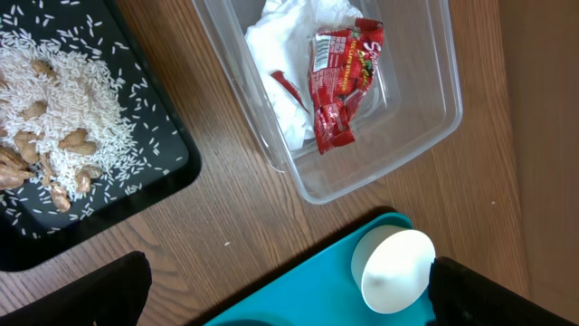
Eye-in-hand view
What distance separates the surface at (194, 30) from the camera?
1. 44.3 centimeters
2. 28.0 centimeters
2. 28.0 centimeters

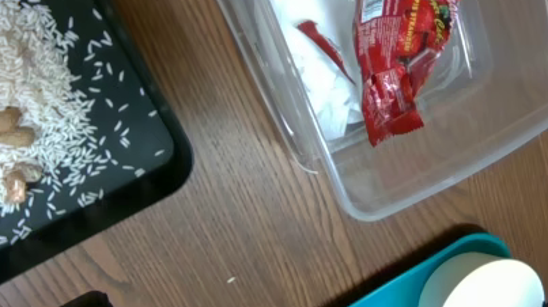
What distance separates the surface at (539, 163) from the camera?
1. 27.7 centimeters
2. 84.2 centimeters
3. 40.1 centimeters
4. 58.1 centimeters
3. 40.1 centimeters

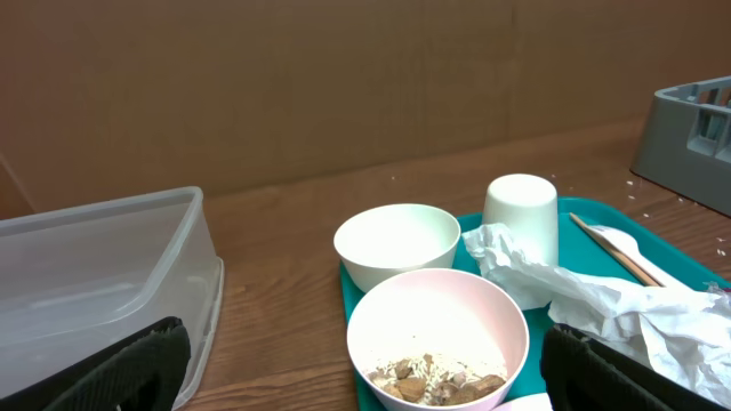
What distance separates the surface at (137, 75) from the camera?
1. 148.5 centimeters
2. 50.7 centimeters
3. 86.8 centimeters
2. 50.7 centimeters

